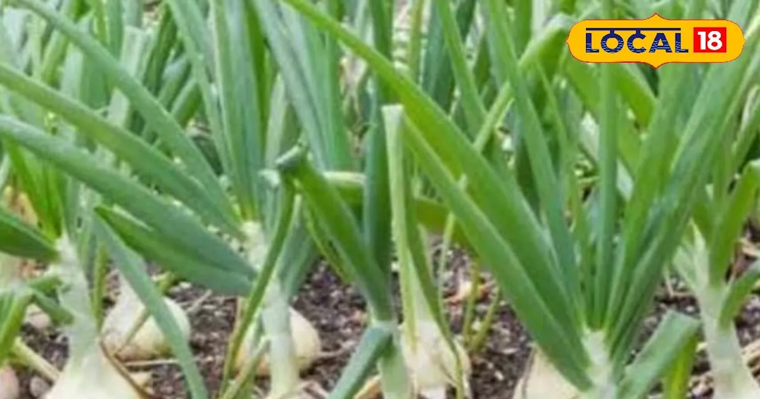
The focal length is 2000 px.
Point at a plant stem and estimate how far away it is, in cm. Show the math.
Location: (274, 320)
Edge pixels: (252, 222), (290, 392)
Span in pixels = √((290 - 252)² + (392 - 222)²) = 174 px
Actual span ≈ 13.7 cm
Distance from the camera = focal length × actual span / span in pixels = 2000 × 13.7 / 174 = 157.5 cm
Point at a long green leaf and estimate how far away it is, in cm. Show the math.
Location: (339, 230)
Edge pixels: (291, 149), (391, 318)
Span in pixels = √((391 - 291)² + (318 - 149)²) = 196 px
Actual span ≈ 13.6 cm
Distance from the camera = focal length × actual span / span in pixels = 2000 × 13.6 / 196 = 138.8 cm
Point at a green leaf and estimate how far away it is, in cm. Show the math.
Location: (506, 270)
Edge pixels: (408, 126), (588, 384)
Span in pixels = √((588 - 408)² + (384 - 126)²) = 315 px
Actual span ≈ 21.5 cm
Distance from the camera = focal length × actual span / span in pixels = 2000 × 21.5 / 315 = 136.5 cm
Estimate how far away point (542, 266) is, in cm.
139.3
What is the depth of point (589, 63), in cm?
150.1
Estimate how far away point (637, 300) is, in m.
1.44
